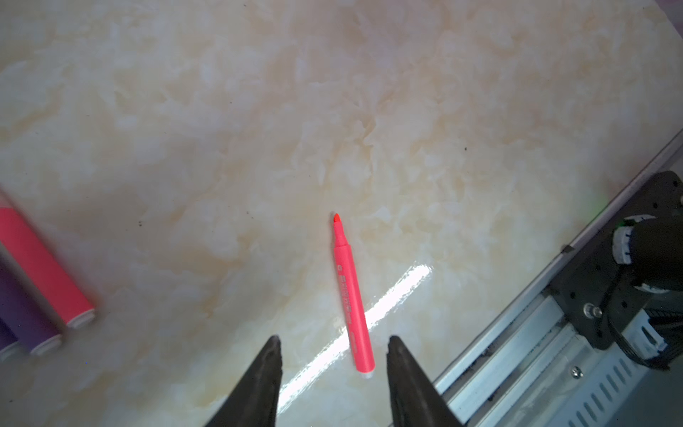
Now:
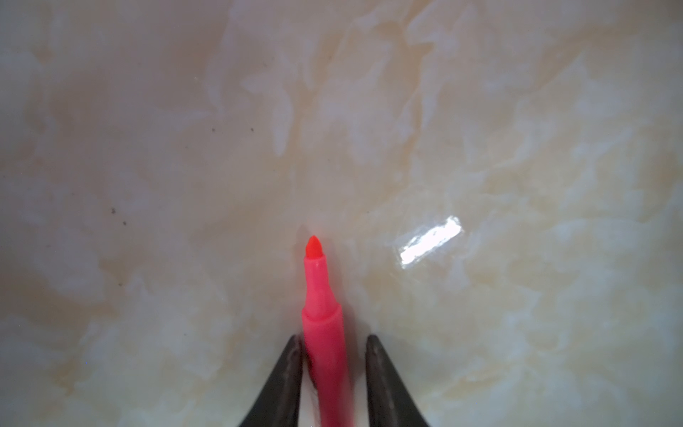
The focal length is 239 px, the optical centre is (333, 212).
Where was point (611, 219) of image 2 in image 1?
[447, 201]
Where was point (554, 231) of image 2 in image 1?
[429, 207]
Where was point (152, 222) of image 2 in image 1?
[265, 216]
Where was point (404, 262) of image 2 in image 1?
[375, 225]
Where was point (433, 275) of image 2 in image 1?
[387, 230]
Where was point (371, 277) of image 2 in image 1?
[362, 233]
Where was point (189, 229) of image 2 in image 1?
[281, 218]
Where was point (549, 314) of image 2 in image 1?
[436, 242]
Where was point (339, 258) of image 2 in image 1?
[348, 225]
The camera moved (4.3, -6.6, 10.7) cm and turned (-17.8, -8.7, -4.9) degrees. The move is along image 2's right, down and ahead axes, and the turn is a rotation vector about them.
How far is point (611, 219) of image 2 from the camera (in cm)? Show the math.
Match in image 1: (447, 201)
Lens distortion: small
Corrected for the turn = (447, 201) rotated by (17.8, 8.7, 4.9) degrees = (509, 132)
Shift in x = 509 − 611 = -102 px
Pixels from centre = 509 − 333 = 176 px
Depth = (focal length × move right − pixels from centre × move ahead) / shift = (239 × 4.3 − 176 × 10.7) / (-102) = (1027.7 − 1883.2) / (-102) = -855.5 / (-102) = 8.4 cm
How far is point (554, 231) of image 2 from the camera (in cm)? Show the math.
Match in image 1: (429, 207)
Lens distortion: small
Corrected for the turn = (429, 207) rotated by (17.8, 8.7, 4.9) degrees = (485, 137)
Shift in y = 137 − 231 = -94 px
Pixels from centre = 137 − 212 = -75 px
Depth = (focal length × move down − pixels from centre × move ahead) / shift = (239 × (-6.6) − (-75) × 10.7) / (-94) = (-1577.4 − (-802.5)) / (-94) = -774.9 / (-94) = 8.2 cm
